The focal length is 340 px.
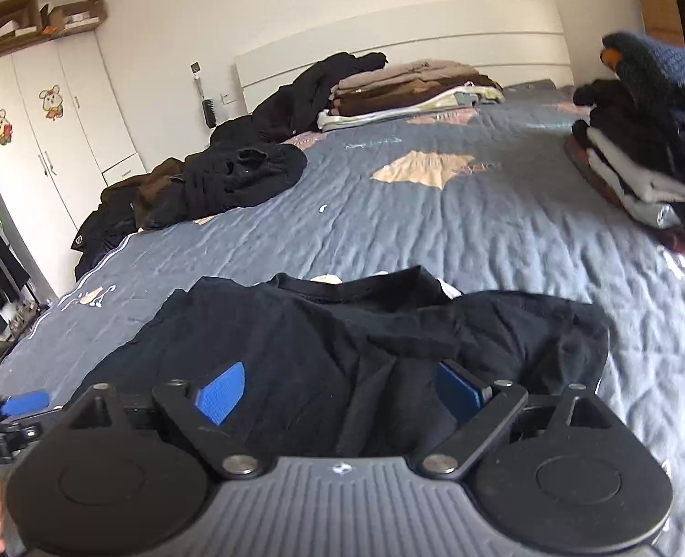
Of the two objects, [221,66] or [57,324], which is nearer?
[57,324]

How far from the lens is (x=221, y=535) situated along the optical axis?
3.9 cm

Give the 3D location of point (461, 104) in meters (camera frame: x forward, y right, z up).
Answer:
(1.122, 0.451, 0.662)

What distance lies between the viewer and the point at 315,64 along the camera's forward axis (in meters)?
1.275

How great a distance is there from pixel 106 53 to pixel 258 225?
8.458 feet

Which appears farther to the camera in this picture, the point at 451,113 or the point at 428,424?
the point at 451,113

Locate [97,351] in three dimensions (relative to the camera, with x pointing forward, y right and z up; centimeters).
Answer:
(44.6, -40.2, -11.9)

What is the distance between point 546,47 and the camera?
1.146m

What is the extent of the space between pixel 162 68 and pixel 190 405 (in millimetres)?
2536

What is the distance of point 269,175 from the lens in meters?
0.779

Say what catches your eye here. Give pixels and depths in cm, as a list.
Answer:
- small central emblem [342,468]: 5.8 cm
- grey quilt [435,223]: 49.1 cm

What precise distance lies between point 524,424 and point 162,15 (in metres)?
2.610

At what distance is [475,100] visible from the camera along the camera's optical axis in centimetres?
112.1

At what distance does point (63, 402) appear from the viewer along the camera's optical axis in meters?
0.359

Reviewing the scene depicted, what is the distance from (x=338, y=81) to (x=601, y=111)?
1.024 meters

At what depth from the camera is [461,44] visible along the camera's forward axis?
4.192 feet

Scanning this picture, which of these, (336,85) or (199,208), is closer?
(199,208)

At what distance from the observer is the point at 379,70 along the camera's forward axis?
1184mm
